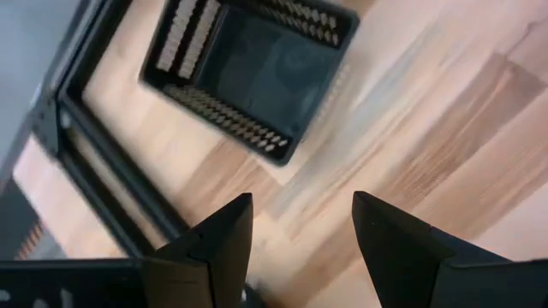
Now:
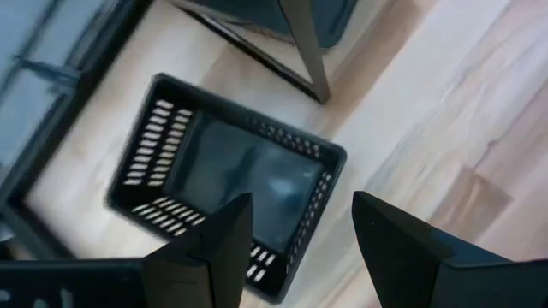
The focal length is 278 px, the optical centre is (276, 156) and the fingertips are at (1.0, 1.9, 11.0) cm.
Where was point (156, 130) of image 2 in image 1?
[182, 23]
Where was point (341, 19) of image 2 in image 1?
out of view
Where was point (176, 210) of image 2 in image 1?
[203, 98]
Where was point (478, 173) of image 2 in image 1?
[510, 59]
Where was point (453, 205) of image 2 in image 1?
[476, 95]
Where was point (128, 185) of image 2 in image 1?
[159, 69]
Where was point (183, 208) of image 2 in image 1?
[210, 99]
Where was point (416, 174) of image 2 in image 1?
[438, 63]
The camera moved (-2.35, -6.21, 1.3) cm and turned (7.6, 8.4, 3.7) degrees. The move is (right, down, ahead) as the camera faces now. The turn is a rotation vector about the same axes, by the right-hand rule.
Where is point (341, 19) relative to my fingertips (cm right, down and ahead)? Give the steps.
Match in image 1: out of view, so can't triangulate
Estimated depth ≈ 22.0 cm
Right of the camera ≈ 5.1 cm
Down from the camera ≈ -11.0 cm
Offset = (right, down, depth) − fingertips = (5.1, -11.0, 22.0) − (1.0, 1.9, 11.0) = (4.1, -12.9, 11.0) cm
Would closing now pinch that exact spot? no
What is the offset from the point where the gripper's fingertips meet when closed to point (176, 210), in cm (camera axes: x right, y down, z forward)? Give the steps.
Match in image 1: (203, 98)
Lens distortion: small
Corrected for the turn = (203, 98) rotated by (-7.6, -8.4, -3.7) degrees = (157, 140)
Disparity in y = 140 − 210 = -70 px
Pixels from centre = 140 − 156 = -16 px
Depth = (focal length × move down − pixels from centre × move ahead) ÷ disparity = (278 × (-6.21) − (-16) × 1.3) ÷ (-70) = (-1726.38 − (-20.8)) ÷ (-70) = -1705.58 ÷ (-70) = 24.4 cm
Right of the camera = (x − centre x) × depth ÷ focal length = (176 − 276) × 24.4 ÷ 278 = -8.8 cm
Down from the camera = (y − centre y) × depth ÷ focal length = (210 − 156) × 24.4 ÷ 278 = 4.7 cm
Offset = (right, down, depth) − fingertips = (-8.8, 4.7, 24.4) − (1.0, 1.9, 11.0) = (-9.8, 2.8, 13.4) cm
Would closing now pinch that exact spot? no
